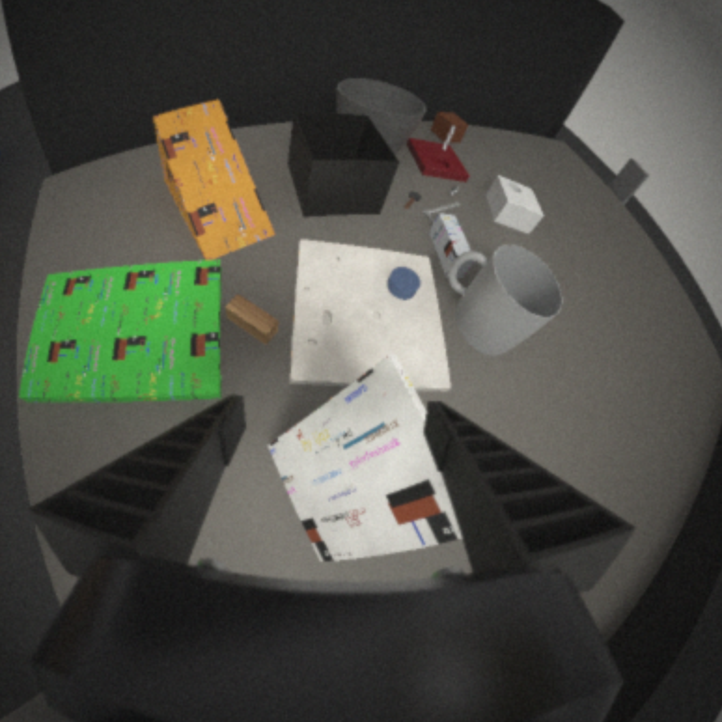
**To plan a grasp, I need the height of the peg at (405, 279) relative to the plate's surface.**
16 mm

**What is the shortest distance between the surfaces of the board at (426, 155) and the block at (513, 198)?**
43 mm

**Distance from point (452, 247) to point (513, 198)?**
203 mm

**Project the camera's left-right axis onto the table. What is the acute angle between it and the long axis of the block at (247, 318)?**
30 deg

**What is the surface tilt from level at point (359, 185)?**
90 deg

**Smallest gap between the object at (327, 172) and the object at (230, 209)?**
49 mm

